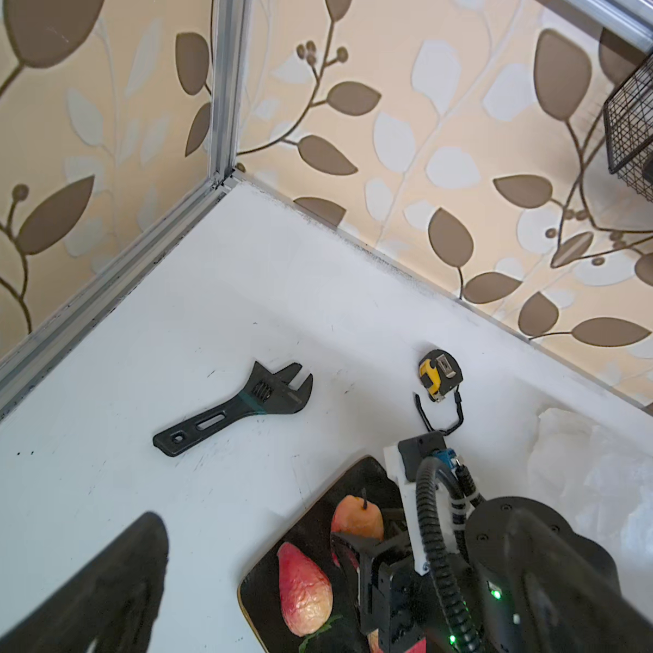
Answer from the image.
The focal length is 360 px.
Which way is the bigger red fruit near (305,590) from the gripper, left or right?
That's left.
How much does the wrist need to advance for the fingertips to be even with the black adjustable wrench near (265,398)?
Approx. 31.0 centimeters.
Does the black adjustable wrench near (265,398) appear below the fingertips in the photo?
No.
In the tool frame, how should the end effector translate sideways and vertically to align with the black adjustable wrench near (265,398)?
Shift 8.7 centimeters left and 19.1 centimeters down.
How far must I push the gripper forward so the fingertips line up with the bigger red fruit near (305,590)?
13.1 centimeters ahead.
